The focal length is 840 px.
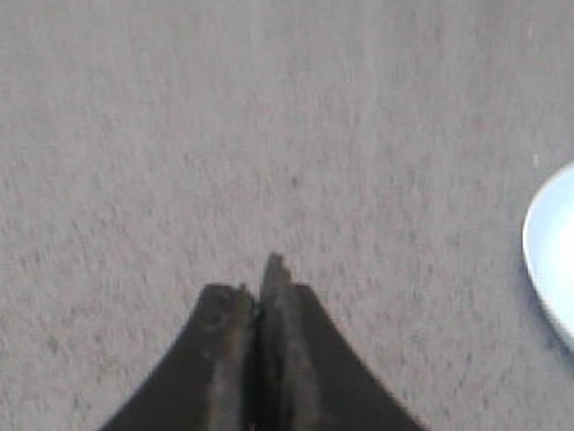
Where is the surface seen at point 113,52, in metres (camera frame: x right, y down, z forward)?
(-0.126, -0.118, 0.597)

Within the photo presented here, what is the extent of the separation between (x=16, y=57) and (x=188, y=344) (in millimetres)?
542

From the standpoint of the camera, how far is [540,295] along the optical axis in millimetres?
367

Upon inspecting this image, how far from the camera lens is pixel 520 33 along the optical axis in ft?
1.96

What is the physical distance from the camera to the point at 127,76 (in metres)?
0.57

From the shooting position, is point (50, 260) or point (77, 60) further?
point (77, 60)

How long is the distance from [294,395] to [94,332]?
0.30 meters

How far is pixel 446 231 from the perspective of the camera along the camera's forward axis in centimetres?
42.6

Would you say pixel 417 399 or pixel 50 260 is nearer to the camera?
pixel 417 399

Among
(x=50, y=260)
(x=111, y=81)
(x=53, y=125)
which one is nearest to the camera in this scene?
(x=50, y=260)

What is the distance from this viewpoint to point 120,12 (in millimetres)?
648

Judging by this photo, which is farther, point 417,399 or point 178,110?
point 178,110

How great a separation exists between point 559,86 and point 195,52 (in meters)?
0.25

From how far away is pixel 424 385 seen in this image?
0.35m

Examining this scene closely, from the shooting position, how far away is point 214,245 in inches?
16.67

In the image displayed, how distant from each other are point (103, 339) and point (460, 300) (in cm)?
16.2

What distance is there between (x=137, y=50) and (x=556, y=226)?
0.33 m

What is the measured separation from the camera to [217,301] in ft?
0.37

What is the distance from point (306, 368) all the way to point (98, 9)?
60.8cm

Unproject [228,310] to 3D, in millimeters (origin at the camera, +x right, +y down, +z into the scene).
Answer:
(-8, 12, 111)

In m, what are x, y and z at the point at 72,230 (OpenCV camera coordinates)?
(-0.112, 0.008, 0.437)

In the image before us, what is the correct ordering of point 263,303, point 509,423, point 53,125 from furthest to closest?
point 53,125 → point 509,423 → point 263,303

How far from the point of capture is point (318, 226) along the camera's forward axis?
0.43 meters
